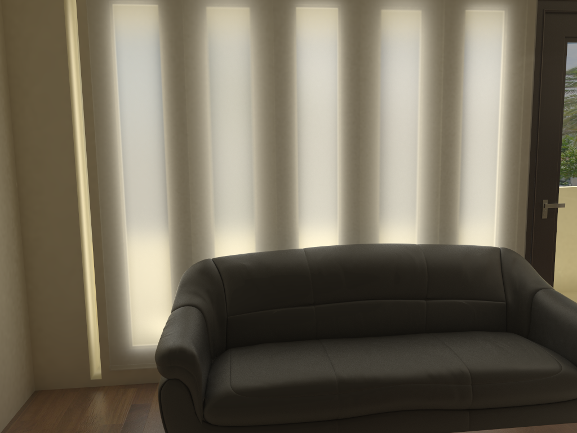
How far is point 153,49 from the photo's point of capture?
9.90ft

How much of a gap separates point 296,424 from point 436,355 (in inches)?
31.1

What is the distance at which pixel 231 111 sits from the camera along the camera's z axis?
123 inches

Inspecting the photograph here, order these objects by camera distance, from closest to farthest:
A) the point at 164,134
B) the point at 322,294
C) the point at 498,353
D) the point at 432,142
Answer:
the point at 498,353
the point at 322,294
the point at 164,134
the point at 432,142

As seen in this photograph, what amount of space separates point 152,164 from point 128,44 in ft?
2.39

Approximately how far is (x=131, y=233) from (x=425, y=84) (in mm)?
2110

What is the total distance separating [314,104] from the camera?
317 cm

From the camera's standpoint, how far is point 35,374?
3.21 metres

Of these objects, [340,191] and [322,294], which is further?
[340,191]

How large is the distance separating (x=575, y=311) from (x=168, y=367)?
2.12 metres

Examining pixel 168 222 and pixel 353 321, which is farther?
pixel 168 222

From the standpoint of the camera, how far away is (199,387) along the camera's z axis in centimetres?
225

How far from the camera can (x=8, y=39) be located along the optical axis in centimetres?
294

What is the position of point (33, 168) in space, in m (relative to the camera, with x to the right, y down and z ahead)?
(-1.56, -0.29, 3.05)

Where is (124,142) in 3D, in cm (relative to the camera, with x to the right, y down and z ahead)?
(-101, -45, 307)

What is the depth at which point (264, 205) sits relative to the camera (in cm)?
322

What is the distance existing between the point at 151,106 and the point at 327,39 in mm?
1167

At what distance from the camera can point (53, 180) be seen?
3.07 m

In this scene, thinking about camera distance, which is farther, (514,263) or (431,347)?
(514,263)

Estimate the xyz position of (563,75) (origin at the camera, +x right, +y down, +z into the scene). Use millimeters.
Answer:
(1865, -958, 3392)

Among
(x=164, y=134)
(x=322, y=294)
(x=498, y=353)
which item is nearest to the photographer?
(x=498, y=353)

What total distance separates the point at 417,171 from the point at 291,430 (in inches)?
71.8

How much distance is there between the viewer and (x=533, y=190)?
3436 mm
